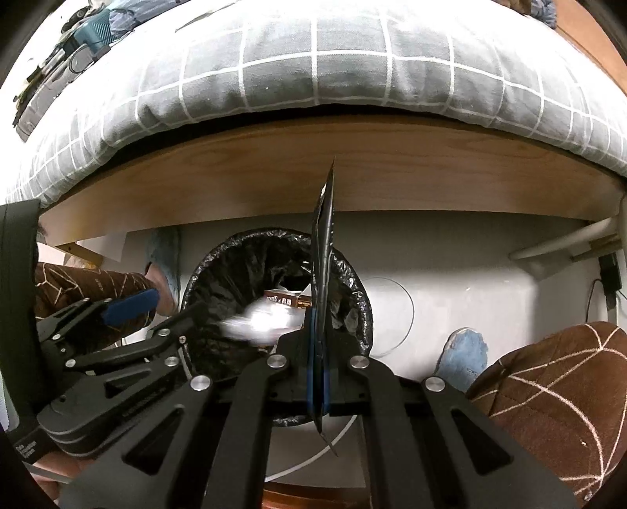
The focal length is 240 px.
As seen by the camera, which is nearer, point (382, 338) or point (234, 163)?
point (234, 163)

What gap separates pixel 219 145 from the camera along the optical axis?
0.20 metres

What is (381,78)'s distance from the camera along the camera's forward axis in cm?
12.5

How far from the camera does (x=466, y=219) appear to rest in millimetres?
565

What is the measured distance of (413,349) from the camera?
1.645ft

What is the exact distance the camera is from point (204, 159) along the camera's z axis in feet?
0.72

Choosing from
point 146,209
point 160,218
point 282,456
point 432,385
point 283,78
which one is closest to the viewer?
point 432,385

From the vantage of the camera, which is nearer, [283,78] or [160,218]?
[283,78]

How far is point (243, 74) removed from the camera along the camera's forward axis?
12.3cm

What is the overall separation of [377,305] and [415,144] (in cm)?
40.3

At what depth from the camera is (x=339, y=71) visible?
0.12 metres

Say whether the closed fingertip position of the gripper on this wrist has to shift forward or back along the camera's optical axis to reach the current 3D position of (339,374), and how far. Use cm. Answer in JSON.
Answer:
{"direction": "back", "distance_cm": 5.3}

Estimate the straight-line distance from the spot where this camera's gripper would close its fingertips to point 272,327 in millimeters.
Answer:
341

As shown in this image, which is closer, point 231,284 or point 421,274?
point 231,284

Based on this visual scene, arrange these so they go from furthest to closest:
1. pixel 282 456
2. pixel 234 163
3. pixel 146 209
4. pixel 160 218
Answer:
pixel 282 456 → pixel 160 218 → pixel 146 209 → pixel 234 163

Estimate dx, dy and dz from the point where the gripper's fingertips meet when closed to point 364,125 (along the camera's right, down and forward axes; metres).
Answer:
(0.037, -0.148, 0.055)

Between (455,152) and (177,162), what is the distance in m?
0.29

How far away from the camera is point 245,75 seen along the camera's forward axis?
0.12m

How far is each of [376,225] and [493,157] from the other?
0.39 metres

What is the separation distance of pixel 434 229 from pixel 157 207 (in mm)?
600

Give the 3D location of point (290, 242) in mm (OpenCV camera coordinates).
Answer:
(-40, -18, 339)

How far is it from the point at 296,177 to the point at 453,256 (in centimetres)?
46.9

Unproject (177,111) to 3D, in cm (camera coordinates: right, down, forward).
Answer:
(-10.9, -11.1, 13.7)

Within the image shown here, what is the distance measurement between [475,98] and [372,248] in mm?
460

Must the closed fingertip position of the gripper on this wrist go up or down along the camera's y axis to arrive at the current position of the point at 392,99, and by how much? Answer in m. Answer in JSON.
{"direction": "up", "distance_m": 0.146}

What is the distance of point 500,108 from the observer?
0.12 m

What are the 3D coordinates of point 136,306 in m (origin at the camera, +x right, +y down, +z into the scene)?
(-0.148, 0.041, 0.151)
